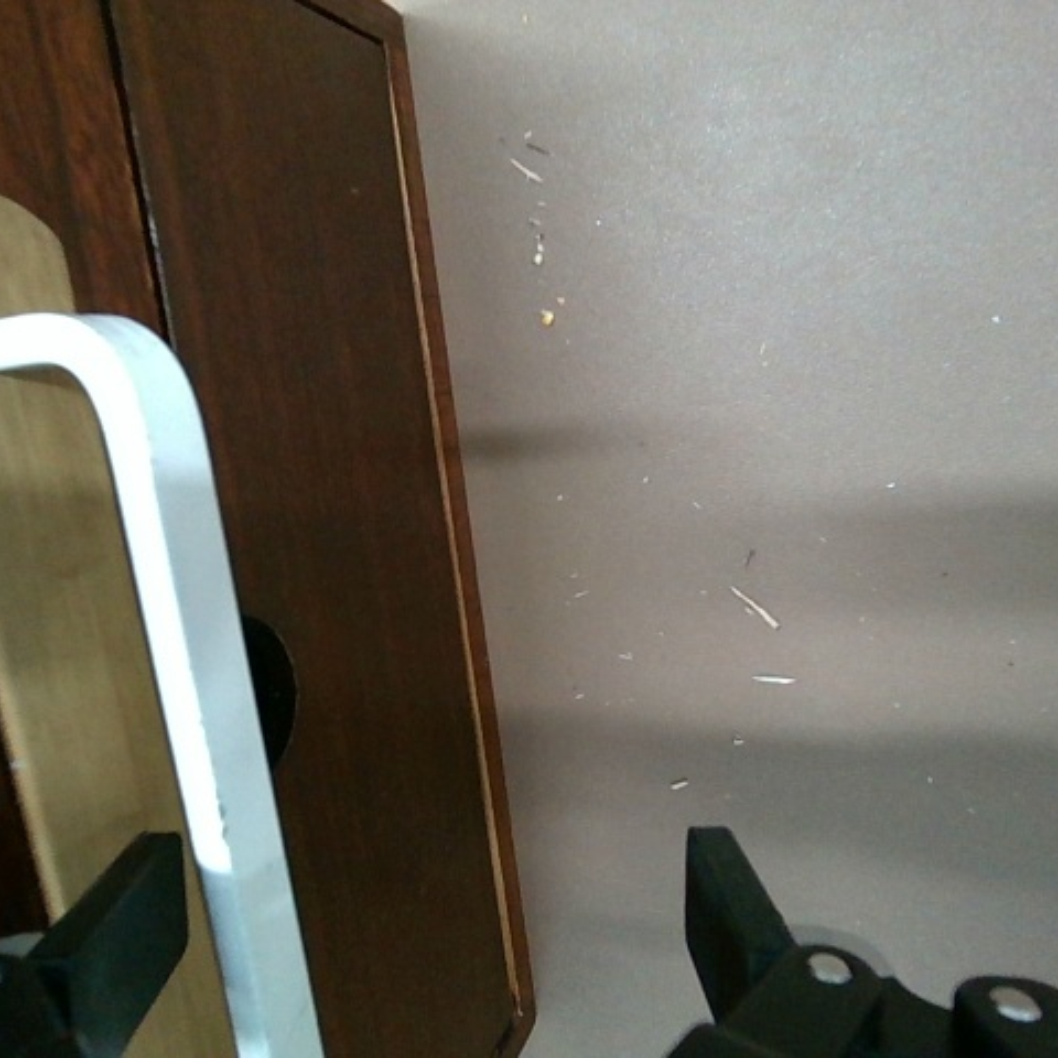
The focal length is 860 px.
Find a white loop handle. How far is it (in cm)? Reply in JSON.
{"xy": [190, 642], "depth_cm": 12.7}
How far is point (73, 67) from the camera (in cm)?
15.0
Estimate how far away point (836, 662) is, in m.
0.240
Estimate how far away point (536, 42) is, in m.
0.236
